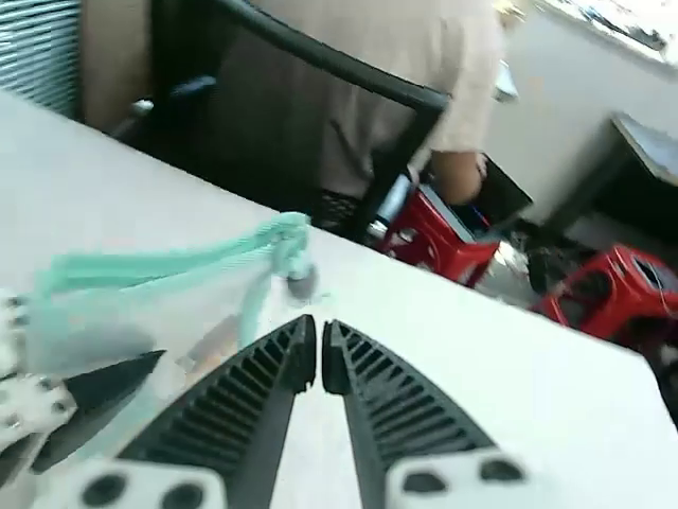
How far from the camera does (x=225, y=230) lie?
1.621 ft

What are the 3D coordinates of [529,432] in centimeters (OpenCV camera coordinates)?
(18.0, 17.6, 47.8)

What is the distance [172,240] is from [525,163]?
2.04m

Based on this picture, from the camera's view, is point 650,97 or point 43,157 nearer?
point 43,157

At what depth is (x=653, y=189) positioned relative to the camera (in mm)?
2015

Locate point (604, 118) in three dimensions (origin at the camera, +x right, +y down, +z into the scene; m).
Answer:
(1.092, -0.582, 2.046)

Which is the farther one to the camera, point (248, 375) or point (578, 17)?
point (578, 17)

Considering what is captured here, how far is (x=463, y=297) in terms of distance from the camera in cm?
57.6

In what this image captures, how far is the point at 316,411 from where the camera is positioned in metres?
0.39

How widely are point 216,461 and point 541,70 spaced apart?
7.180ft

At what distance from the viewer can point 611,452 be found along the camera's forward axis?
514mm

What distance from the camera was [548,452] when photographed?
47.2cm

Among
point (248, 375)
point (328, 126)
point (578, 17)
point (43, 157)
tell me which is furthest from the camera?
point (578, 17)

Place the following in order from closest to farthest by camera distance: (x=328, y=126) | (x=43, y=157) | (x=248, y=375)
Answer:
(x=248, y=375)
(x=43, y=157)
(x=328, y=126)

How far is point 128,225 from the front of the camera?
448 millimetres

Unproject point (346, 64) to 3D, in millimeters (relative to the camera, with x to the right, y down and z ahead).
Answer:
(-2, -223, 561)

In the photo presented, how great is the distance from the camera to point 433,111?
1.974 feet

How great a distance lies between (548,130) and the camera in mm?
2103

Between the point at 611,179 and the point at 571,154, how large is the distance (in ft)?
0.71

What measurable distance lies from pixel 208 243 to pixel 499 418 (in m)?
0.33

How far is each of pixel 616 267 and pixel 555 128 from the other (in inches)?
29.05

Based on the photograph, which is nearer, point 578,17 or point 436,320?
point 436,320

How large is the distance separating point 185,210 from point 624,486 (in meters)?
0.53
